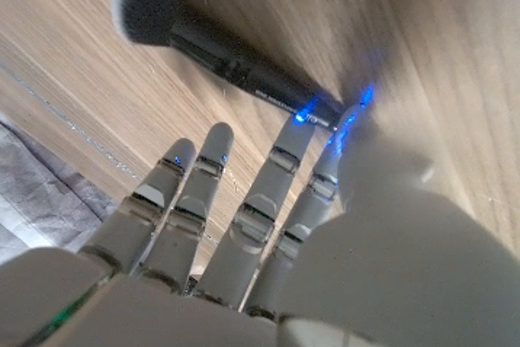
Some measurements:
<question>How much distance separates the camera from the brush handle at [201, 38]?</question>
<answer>136 mm from the camera.</answer>
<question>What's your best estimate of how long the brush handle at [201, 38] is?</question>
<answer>It measures roughly 79 mm.</answer>
